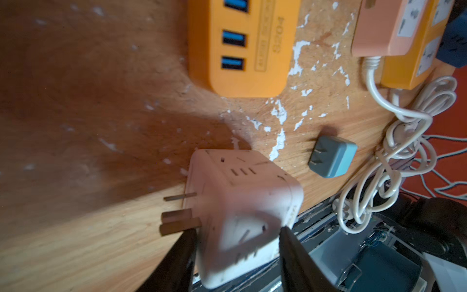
<question>What's the image-vertical offset of the white cube socket at column 242, row 192 from the gripper's line in the wrist camera? Answer in meters.</question>
<answer>0.033 meters up</answer>
